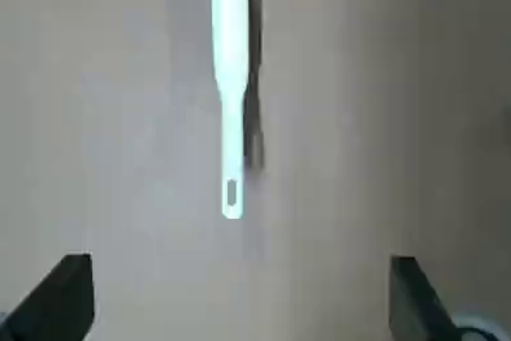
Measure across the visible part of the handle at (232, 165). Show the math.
Physical span ≈ 13.8 cm
Edge pixels: (232, 103), (232, 218)
Apparent span = 218 − 103 = 115 px
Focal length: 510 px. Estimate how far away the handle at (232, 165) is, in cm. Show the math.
Depth = focal length × physical span / apparent span = 510 × 13.8 / 115 = 61.2 cm
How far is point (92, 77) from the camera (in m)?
0.606
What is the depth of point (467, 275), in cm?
63.0
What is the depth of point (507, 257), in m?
0.625
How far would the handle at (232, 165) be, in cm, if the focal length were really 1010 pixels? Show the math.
Depth = focal length × physical span / apparent span = 1010 × 13.8 / 115 = 121.2 cm
